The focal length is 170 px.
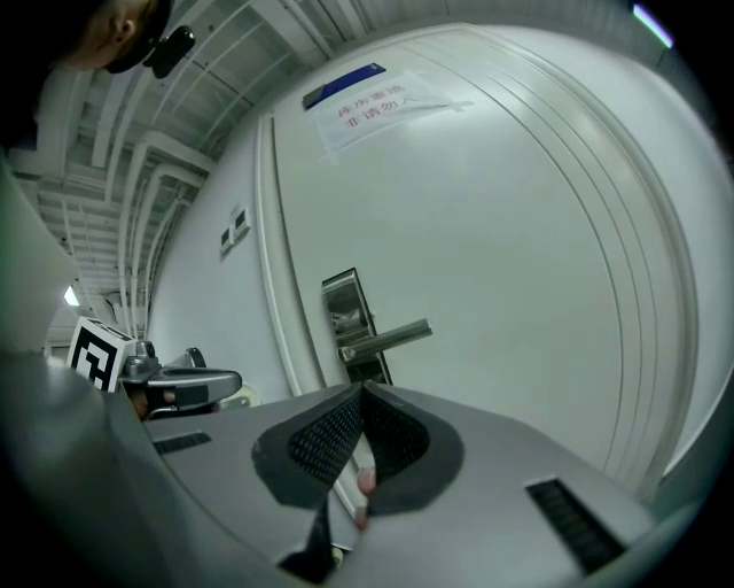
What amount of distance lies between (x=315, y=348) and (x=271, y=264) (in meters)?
0.236

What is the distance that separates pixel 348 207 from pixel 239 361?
556 millimetres

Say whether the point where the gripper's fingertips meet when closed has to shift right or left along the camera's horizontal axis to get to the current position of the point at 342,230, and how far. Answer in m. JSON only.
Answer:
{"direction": "left", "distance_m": 0.040}

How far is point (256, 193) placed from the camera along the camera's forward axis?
439mm

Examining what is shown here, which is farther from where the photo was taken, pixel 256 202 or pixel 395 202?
pixel 256 202

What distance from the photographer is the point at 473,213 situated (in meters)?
0.233

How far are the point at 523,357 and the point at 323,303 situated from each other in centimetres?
34.1

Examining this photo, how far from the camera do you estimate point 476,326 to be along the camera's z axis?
0.226m

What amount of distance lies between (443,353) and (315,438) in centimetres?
22.5

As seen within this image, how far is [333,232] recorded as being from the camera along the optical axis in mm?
315

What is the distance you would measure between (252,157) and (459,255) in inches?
32.42

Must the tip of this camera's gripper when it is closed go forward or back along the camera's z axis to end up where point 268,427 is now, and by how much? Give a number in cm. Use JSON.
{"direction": "back", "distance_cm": 5.5}

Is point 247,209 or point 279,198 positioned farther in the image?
point 247,209

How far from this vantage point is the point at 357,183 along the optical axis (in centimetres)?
30.3

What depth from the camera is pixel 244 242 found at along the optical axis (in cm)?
47.5

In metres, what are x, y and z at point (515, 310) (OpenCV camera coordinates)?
(0.215, 0.020, 0.207)

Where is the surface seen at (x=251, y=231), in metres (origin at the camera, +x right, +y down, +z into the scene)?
(-0.360, -0.203, 0.464)

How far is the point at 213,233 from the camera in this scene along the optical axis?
0.584 m

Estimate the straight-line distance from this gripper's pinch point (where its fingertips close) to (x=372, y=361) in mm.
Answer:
167

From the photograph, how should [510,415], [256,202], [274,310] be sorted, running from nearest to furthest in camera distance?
[510,415]
[274,310]
[256,202]

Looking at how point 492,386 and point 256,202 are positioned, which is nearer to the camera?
point 492,386

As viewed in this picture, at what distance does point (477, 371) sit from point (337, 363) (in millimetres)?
231

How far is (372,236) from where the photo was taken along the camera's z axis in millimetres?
288

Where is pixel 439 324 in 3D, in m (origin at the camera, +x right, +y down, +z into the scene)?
(0.107, 0.041, 0.244)

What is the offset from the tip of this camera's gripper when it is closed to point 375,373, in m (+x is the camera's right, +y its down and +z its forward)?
(0.020, 0.070, 0.157)

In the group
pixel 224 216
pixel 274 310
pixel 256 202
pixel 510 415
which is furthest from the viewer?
pixel 224 216

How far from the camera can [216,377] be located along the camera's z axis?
0.147m
